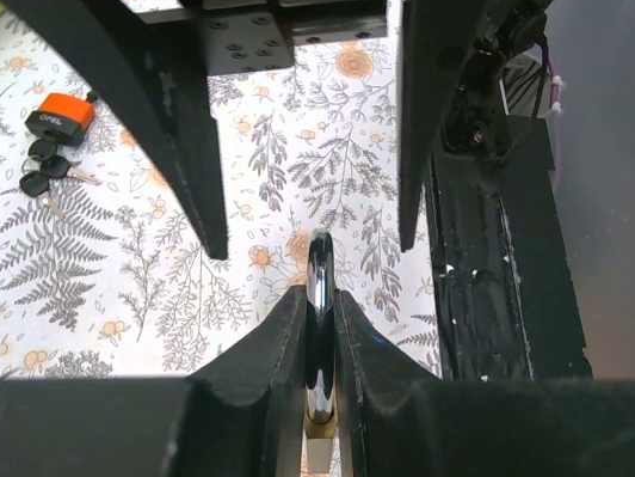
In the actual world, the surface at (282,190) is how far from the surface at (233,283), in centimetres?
Approx. 9.9 centimetres
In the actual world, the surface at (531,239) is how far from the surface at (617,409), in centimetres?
Approx. 44.3 centimetres
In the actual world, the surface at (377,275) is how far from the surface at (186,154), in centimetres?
Approx. 26.9 centimetres
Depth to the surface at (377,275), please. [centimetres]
Approx. 40.9 centimetres
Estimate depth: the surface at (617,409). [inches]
Approx. 1.3 inches
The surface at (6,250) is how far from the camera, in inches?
Approx. 15.4 inches
